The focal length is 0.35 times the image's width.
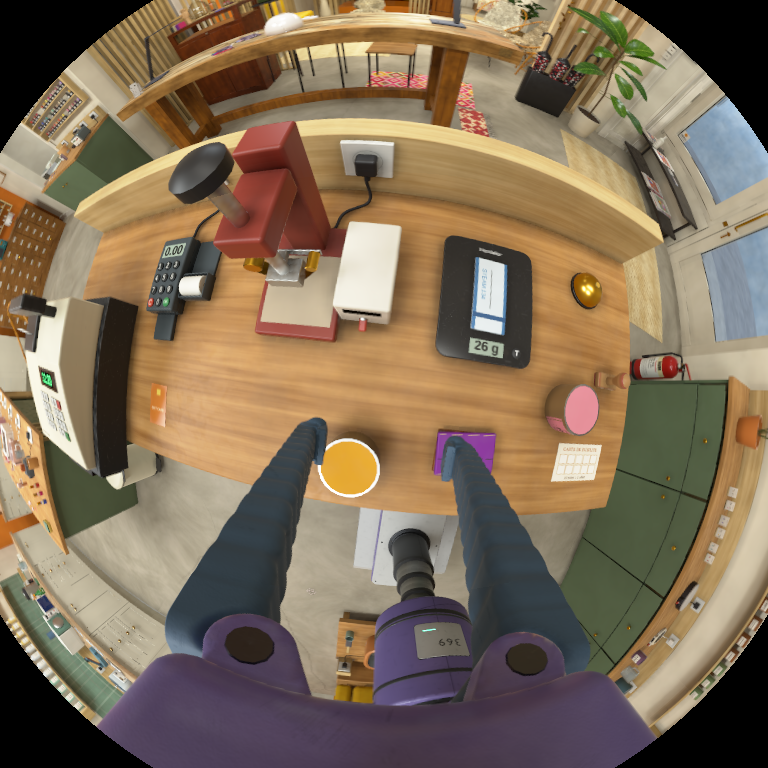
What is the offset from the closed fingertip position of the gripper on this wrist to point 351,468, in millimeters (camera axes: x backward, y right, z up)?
(-71, -46, -46)

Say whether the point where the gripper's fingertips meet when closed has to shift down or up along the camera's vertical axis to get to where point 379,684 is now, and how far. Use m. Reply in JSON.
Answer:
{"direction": "down", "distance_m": 0.609}

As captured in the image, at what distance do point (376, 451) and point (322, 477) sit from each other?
3.47 inches

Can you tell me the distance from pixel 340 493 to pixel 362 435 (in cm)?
9.5

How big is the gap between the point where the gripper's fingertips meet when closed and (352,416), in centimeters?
14.4

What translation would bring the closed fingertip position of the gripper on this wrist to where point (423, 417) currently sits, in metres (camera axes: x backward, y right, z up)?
(-0.133, 0.063, 0.019)

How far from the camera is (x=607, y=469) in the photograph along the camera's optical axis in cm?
42.8

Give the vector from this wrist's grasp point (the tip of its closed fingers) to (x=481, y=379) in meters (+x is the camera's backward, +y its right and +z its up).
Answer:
(-0.134, 0.161, 0.080)

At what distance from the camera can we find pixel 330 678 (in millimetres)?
1326

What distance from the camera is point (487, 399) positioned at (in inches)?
16.86

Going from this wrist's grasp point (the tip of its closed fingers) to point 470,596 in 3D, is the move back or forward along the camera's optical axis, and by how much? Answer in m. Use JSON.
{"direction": "back", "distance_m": 0.215}

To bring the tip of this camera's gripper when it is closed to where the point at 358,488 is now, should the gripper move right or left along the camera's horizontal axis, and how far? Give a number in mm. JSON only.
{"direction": "left", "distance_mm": 37}

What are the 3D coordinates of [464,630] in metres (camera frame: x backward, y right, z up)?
(-0.464, 0.206, -0.631)

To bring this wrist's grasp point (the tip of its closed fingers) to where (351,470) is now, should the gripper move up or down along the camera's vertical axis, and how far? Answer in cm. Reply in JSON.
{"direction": "down", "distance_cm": 4.9}

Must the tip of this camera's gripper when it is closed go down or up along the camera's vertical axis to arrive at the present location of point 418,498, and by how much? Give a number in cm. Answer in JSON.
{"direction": "down", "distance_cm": 12.2}

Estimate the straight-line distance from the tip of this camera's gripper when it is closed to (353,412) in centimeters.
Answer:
14.5

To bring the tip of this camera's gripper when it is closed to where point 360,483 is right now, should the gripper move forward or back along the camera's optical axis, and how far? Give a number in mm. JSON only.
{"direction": "forward", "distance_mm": 70}

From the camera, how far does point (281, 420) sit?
1.402ft

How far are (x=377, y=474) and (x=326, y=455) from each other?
0.251 ft

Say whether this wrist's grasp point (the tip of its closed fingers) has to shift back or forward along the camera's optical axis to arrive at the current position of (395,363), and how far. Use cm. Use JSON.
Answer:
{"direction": "forward", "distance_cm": 13.4}
